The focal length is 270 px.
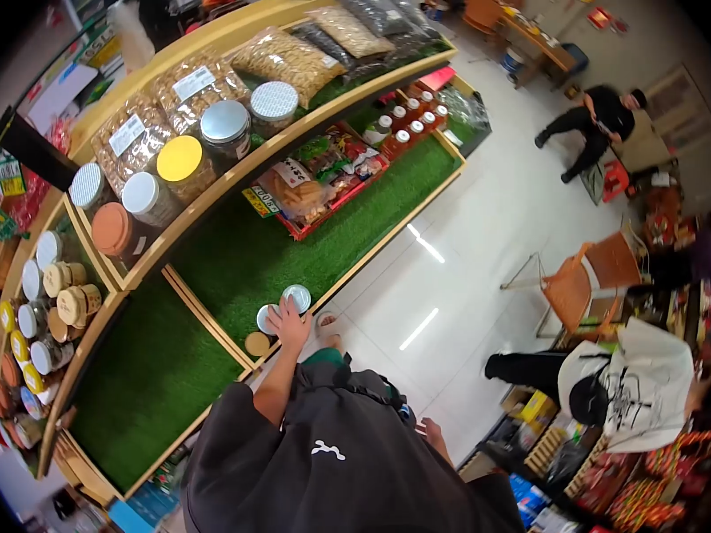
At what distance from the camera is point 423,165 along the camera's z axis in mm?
1095

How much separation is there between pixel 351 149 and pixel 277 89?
0.428m

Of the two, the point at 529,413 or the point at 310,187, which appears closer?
the point at 310,187

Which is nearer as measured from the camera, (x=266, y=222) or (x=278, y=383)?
(x=278, y=383)

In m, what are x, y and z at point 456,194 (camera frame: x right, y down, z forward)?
(0.753, -0.544, 1.905)

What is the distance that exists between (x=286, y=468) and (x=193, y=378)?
2.505 ft

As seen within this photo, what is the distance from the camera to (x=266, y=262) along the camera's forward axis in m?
0.887

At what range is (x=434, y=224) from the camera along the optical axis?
6.012 feet

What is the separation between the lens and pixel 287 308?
0.731 meters

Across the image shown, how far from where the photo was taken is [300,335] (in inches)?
26.22

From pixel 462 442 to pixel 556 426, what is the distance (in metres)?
0.720

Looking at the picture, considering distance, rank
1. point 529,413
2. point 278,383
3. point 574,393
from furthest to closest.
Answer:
1. point 529,413
2. point 574,393
3. point 278,383

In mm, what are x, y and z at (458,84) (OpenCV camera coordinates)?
(594, -1082, 1268)

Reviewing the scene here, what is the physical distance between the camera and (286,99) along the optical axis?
465mm

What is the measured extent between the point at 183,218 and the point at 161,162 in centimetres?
12.9

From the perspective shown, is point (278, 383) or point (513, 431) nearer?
point (278, 383)

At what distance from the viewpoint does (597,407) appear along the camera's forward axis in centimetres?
63.8

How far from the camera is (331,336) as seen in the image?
4.973 ft

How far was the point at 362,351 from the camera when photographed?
153.3cm

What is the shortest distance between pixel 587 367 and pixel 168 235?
1.467 m

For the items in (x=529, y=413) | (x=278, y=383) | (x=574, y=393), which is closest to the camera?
(x=278, y=383)

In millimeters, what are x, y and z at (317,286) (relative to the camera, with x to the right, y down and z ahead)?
(-130, 68, 920)

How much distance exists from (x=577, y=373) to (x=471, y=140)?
1.269 meters
